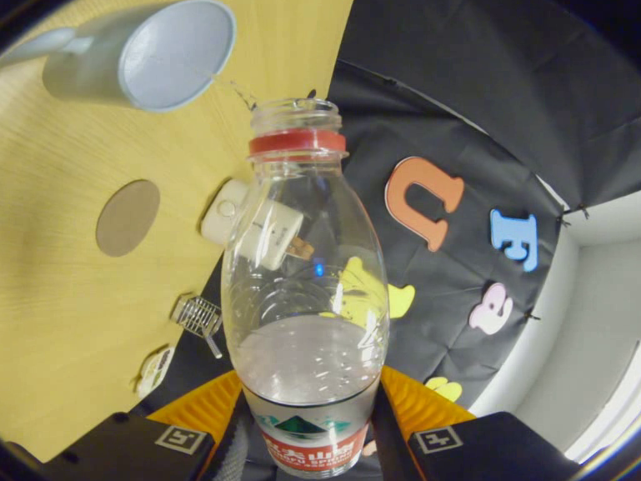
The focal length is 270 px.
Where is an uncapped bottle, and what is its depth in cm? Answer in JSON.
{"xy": [305, 284], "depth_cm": 8.3}
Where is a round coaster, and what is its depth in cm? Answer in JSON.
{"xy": [127, 217], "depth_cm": 25.4}
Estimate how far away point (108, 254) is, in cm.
24.6
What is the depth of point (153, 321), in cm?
42.9
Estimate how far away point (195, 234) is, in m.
0.45
